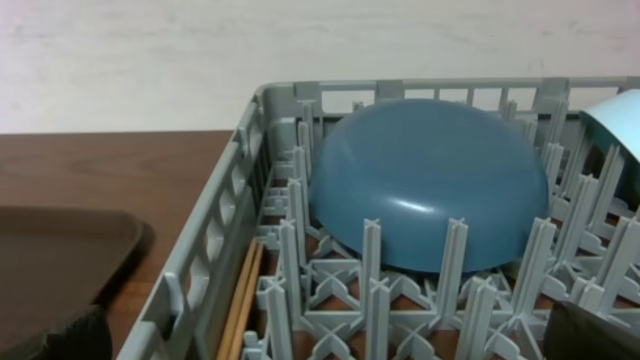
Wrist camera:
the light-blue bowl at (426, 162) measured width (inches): 7
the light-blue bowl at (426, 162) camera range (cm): 31
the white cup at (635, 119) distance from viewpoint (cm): 34
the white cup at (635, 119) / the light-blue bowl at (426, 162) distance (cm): 18
